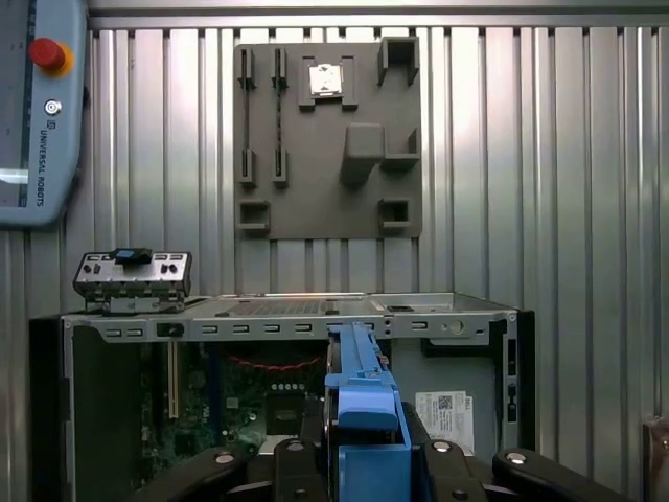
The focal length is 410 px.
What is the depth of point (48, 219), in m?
0.428
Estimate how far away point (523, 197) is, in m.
0.462
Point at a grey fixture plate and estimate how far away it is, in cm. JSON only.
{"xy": [329, 135], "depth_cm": 45.3}
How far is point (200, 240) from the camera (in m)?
0.460
